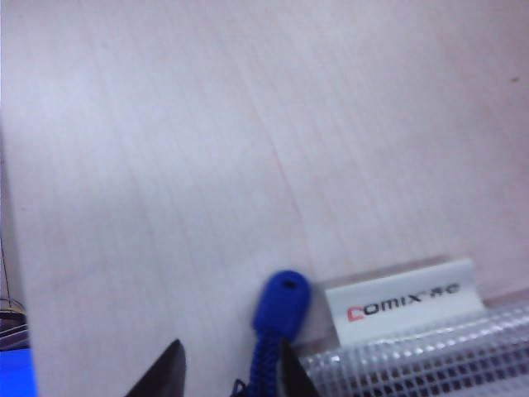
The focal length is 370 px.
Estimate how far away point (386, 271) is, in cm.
11.7
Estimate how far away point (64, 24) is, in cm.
17.4
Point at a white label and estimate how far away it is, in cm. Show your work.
Position in the image: (405, 302)
Opposite edges: (332, 318), (475, 284)
Apparent span = sqrt((475 - 332)**2 + (318 - 284)**2) = 147 px
Real span ~ 4.3 cm
Depth = focal length * real span / apparent span = 370 * 4.3 / 147 = 10.8 cm
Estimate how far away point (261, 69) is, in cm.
14.3
